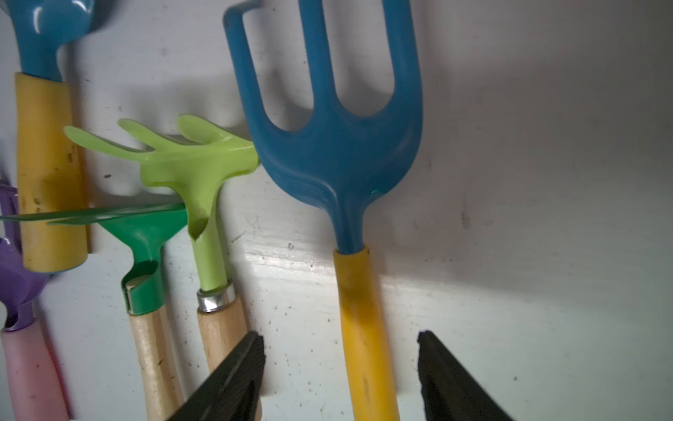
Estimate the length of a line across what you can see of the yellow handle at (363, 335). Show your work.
Actual size ≈ 2.2 cm
Edges: (342, 339), (386, 332)
Apparent size = √((386 - 342)² + (339 - 332)²) = 45 px
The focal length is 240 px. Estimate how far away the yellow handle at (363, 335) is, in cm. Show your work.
Distance = focal length × actual size / apparent size = 240 × 2.2 / 45 = 11.7 cm
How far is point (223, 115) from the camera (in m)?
0.12
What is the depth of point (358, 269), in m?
0.11
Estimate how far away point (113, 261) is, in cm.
15.5
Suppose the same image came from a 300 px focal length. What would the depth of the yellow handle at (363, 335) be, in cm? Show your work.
Distance = focal length × actual size / apparent size = 300 × 2.2 / 45 = 14.7 cm
